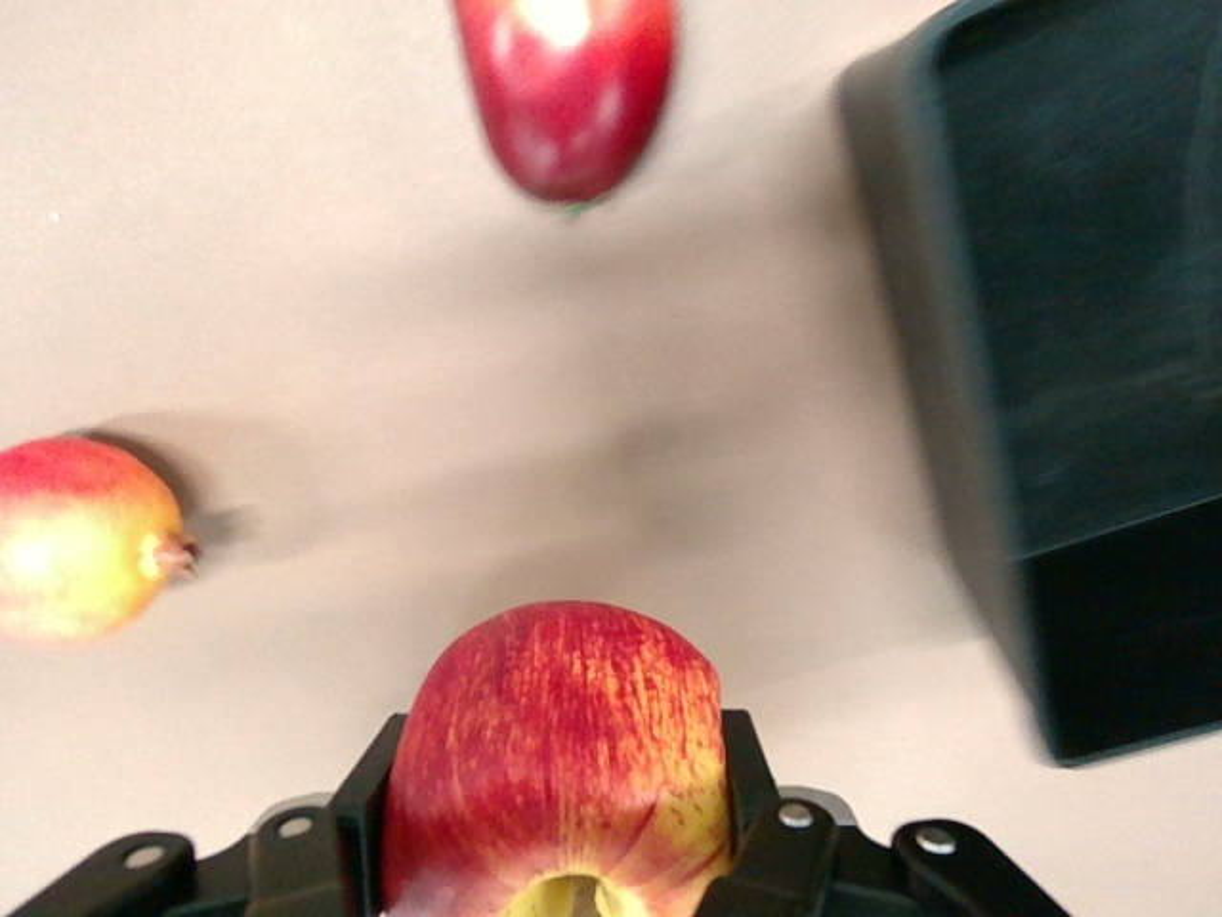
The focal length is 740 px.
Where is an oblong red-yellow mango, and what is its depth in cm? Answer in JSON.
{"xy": [568, 88], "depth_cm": 20.1}
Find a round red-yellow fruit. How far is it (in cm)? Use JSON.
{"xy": [77, 537], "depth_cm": 26.1}
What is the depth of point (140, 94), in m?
0.247
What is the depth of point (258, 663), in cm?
35.8
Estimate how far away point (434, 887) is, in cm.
12.6
